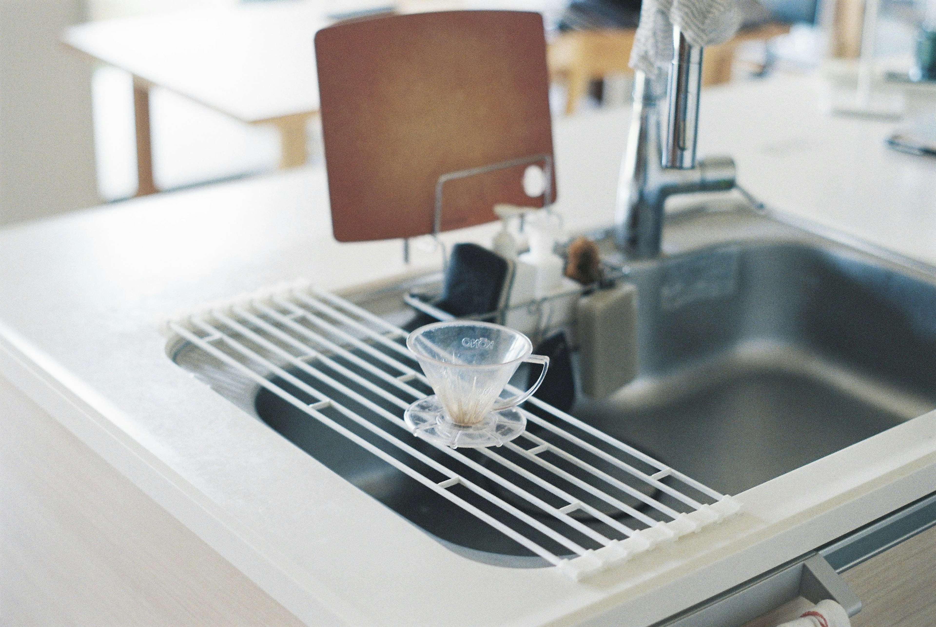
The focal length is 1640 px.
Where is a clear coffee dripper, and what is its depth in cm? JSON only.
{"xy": [470, 382], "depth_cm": 124.5}
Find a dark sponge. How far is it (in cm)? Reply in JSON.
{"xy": [473, 281], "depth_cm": 151.6}
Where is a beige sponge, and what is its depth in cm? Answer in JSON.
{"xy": [608, 340], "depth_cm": 156.6}
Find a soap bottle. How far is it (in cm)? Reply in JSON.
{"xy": [543, 253], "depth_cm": 157.5}
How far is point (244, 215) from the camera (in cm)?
176.5
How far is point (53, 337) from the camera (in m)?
1.438
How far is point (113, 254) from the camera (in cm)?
163.5
